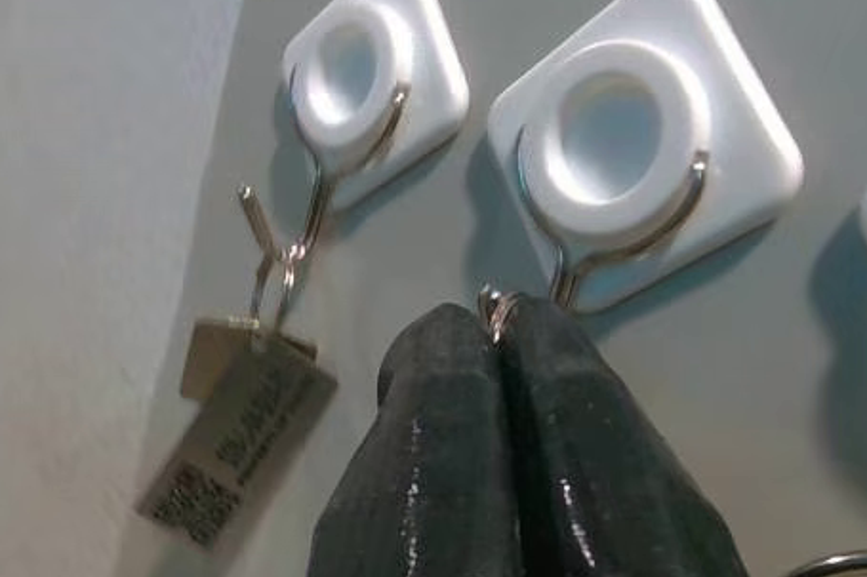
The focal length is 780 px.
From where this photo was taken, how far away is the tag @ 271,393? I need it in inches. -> 6.4 inches
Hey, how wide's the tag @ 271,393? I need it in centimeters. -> 2.0 centimeters
